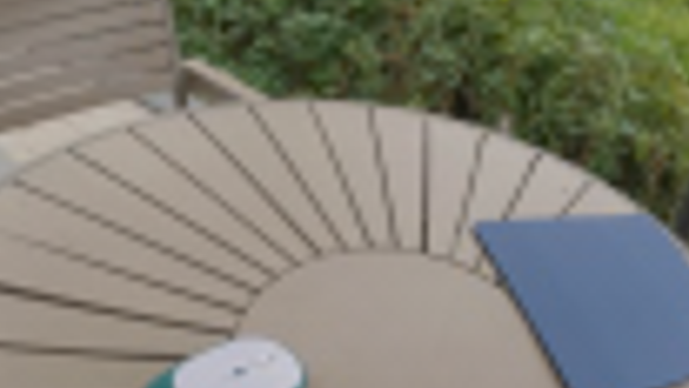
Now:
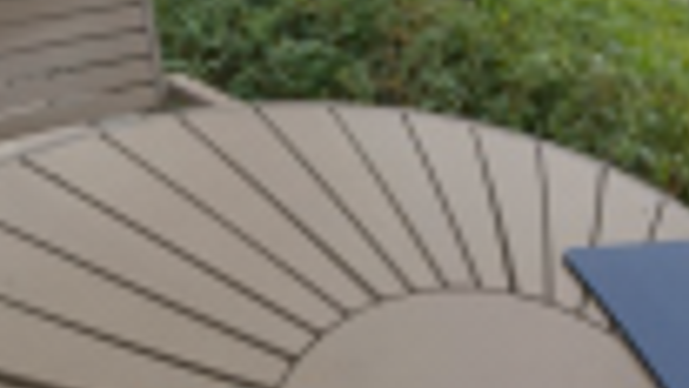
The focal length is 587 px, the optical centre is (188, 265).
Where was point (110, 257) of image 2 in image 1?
[140, 225]
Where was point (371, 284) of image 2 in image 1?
[318, 245]
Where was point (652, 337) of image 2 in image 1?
[532, 289]
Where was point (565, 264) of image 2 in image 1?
[472, 232]
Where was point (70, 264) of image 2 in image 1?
[113, 230]
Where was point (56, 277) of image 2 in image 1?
[104, 239]
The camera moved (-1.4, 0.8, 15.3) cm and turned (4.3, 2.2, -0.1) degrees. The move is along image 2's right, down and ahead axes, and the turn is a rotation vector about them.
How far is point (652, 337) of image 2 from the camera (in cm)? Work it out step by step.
In image 1: (532, 289)
Lens distortion: too large to triangulate
Depth ≈ 25.4 cm
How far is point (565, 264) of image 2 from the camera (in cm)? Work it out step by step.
In image 1: (472, 232)
Lens distortion: too large to triangulate
Depth ≈ 31.9 cm
